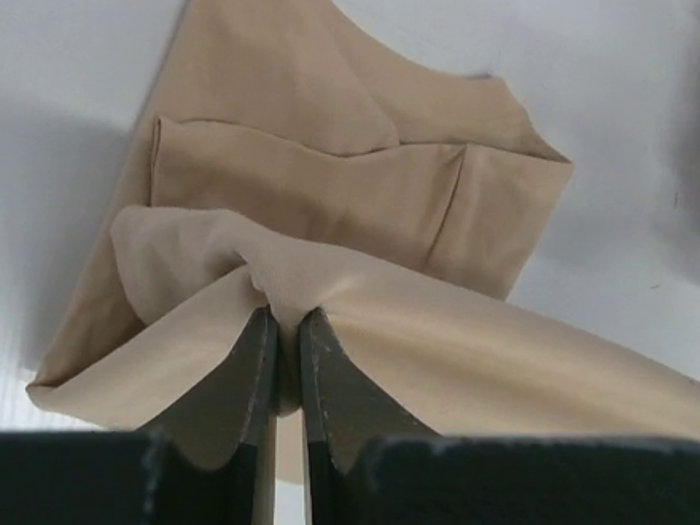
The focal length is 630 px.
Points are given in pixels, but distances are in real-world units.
Query: What distance is there between the point at [91, 75] and the point at [387, 250]? Roughly is fine.
Result: A straight line from the point at [91, 75] to the point at [387, 250] would be 7 in long.
Query: What distance is there between the point at [11, 357] and the point at [513, 31]? Roughly is fine.
Result: A straight line from the point at [11, 357] to the point at [513, 31] would be 13 in long.
Query: What distance is there between the point at [525, 255] and the point at [66, 151]? Roughly is fine.
Result: A straight line from the point at [525, 255] to the point at [66, 151] would be 11 in long.
Query: So how far away from us is the point at [387, 250] in this picture? Roughly is fine.
Result: The point at [387, 250] is at a depth of 14 in.
